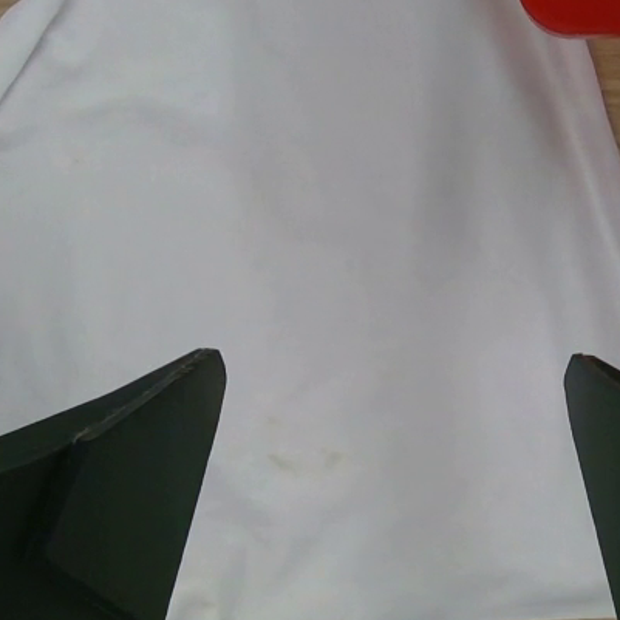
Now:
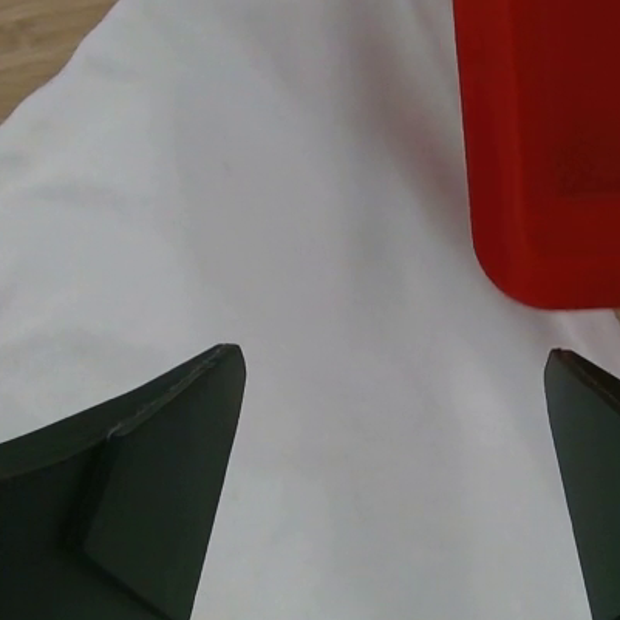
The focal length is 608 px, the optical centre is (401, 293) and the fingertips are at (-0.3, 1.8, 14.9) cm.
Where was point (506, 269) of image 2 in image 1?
out of view
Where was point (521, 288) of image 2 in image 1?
[559, 18]
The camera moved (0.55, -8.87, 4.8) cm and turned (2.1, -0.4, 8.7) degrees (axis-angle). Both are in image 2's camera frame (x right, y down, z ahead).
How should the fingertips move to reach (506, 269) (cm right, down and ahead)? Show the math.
In image 1: out of view, so can't triangulate
Depth ≈ 15.1 cm
Right of the camera = (x - centre x) * depth / focal length = (506 - 401) * 15.1 / 608 = 2.6 cm
Down from the camera = (y - centre y) * depth / focal length = (269 - 293) * 15.1 / 608 = -0.6 cm
From the fingertips = (right, down, depth) - fingertips = (2.6, -0.6, 15.1) - (-0.3, 1.8, 14.9) = (2.9, -2.4, 0.2) cm
Is that point where the fingertips would close? no
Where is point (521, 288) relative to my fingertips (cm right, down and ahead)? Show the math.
In image 1: (559, 18)
Lens distortion: small
Corrected for the turn = (559, 18) rotated by (-2.1, 0.4, -8.7) degrees = (520, 23)
Disparity in y = 23 - 288 = -265 px
Pixels from centre = 23 - 293 = -270 px
Depth = (focal length * move down - pixels from centre * move ahead) / disparity = (608 * (-8.87) - (-270) * 4.8) / (-265) = (-5392.96 - (-1296)) / (-265) = -4096.96 / (-265) = 15.5 cm
Right of the camera = (x - centre x) * depth / focal length = (521 - 401) * 15.5 / 608 = 3.1 cm
Down from the camera = (y - centre y) * depth / focal length = (288 - 293) * 15.5 / 608 = -0.1 cm
From the fingertips = (right, down, depth) - fingertips = (3.1, -0.1, 15.5) - (-0.3, 1.8, 14.9) = (3.4, -1.9, 0.6) cm
Is that point where the fingertips would close? no
